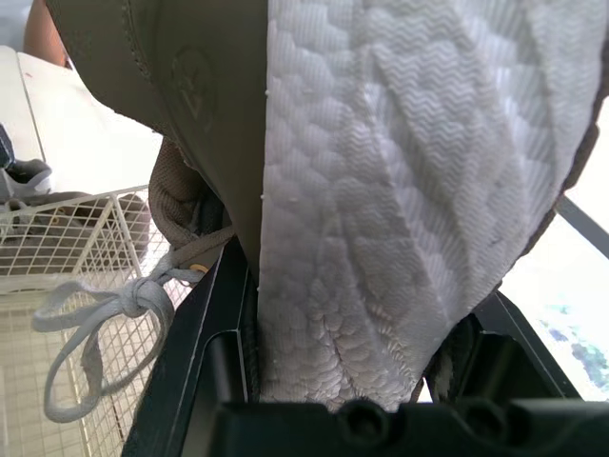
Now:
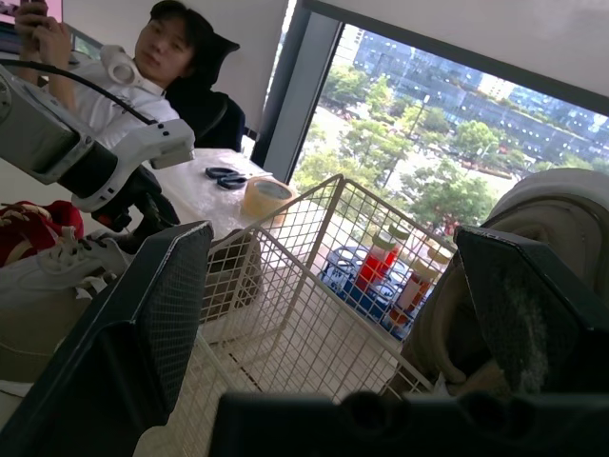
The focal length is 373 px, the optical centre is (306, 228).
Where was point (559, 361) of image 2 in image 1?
on the gripper
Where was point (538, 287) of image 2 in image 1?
on the gripper
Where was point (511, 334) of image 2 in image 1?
on the gripper
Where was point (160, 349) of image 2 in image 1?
on the gripper
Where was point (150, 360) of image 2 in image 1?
on the gripper
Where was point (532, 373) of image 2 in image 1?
on the gripper
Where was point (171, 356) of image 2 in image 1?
on the gripper
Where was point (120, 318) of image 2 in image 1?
on the gripper
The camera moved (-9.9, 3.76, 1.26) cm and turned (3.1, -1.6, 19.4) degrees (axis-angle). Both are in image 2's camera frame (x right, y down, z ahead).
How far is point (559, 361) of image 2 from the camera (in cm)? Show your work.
Match in image 1: it moves with the camera, so can't triangulate
Depth by eye ≈ 6.3 cm
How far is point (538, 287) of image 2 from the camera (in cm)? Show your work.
Match in image 1: it moves with the camera, so can't triangulate
Depth by eye ≈ 6.8 cm
